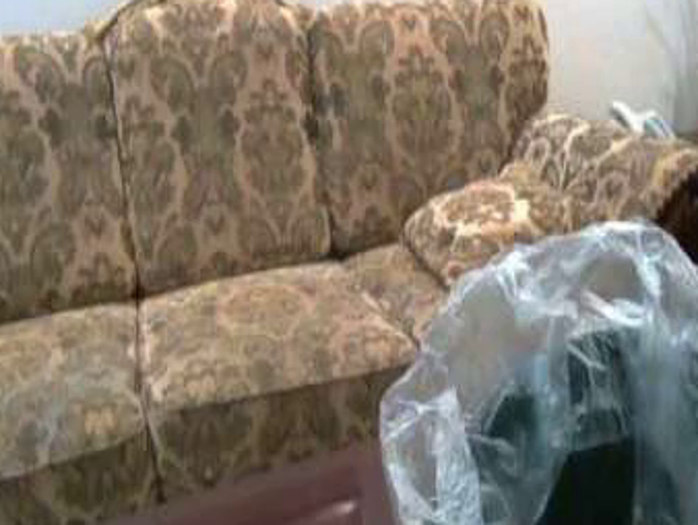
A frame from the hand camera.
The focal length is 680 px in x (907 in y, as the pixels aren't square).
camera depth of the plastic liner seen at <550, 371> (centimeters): 22.2
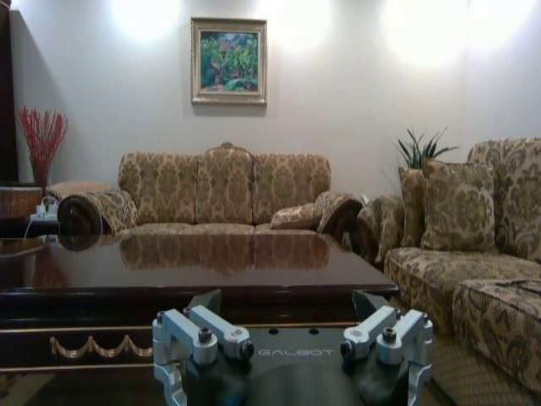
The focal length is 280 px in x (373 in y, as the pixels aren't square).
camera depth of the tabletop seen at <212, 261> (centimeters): 110.0
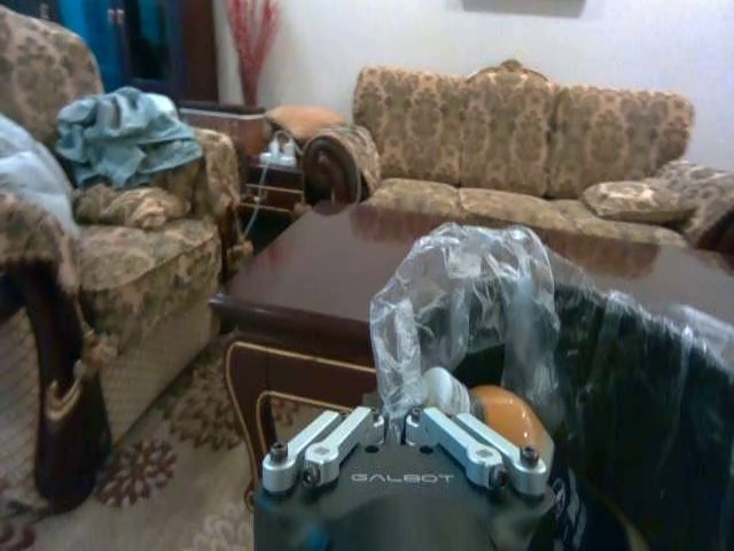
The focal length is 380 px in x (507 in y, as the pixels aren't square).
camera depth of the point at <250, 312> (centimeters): 83.4
